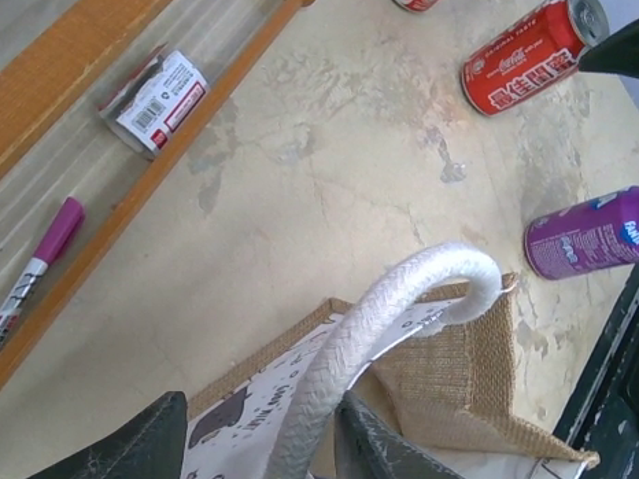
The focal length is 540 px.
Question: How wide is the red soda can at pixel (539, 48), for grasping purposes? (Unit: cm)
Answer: roughly 6.1 centimetres

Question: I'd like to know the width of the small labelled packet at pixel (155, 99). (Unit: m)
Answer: roughly 0.040 metres

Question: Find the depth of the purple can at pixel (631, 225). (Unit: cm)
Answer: roughly 43.3 centimetres

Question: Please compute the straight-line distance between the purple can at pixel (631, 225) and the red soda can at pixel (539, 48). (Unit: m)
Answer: roughly 0.166 metres

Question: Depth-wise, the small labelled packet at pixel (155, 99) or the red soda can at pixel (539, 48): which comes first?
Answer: the small labelled packet

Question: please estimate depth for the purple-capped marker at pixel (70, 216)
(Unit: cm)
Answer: roughly 31.0 centimetres

